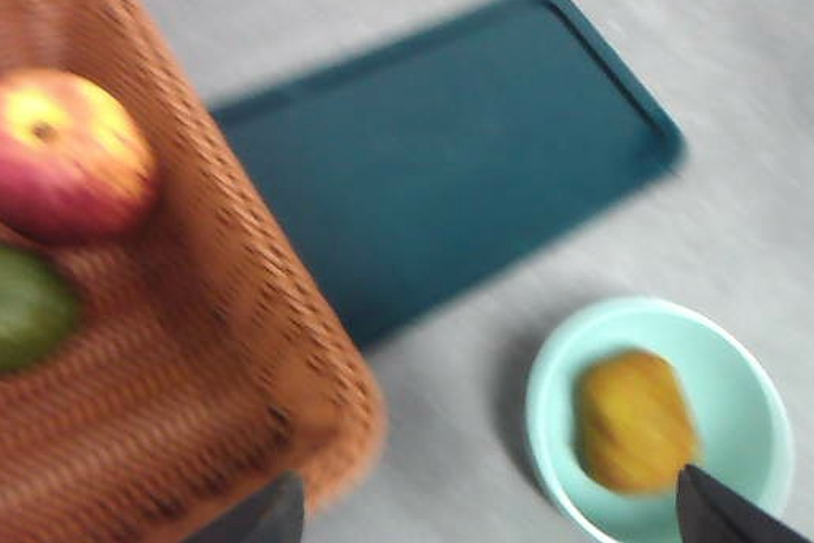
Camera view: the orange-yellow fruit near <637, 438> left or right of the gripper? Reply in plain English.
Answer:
For the orange-yellow fruit near <637, 438>, it's right.
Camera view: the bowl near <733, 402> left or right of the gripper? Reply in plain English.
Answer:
For the bowl near <733, 402>, it's right.
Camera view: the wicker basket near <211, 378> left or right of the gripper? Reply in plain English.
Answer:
For the wicker basket near <211, 378>, it's left.
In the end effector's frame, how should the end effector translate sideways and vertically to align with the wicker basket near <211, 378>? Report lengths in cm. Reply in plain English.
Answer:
To center the wicker basket near <211, 378> on the tool axis, the gripper moves 13.1 centimeters left and 7.3 centimeters down.
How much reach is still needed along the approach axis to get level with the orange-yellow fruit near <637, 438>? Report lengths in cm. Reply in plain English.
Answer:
18.6 centimeters forward.
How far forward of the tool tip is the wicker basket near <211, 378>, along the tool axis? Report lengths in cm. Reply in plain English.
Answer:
I'd say 19.7 centimeters.
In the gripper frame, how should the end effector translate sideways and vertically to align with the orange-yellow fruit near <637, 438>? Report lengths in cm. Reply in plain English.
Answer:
The gripper should go 6.5 centimeters right and 9.8 centimeters down.
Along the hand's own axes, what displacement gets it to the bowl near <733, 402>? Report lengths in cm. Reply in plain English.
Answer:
The TCP reaches the bowl near <733, 402> after a tool-frame translation of 11.8 centimeters right, 9.4 centimeters down and 21.6 centimeters forward.
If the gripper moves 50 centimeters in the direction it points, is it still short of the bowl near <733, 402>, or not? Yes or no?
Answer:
no
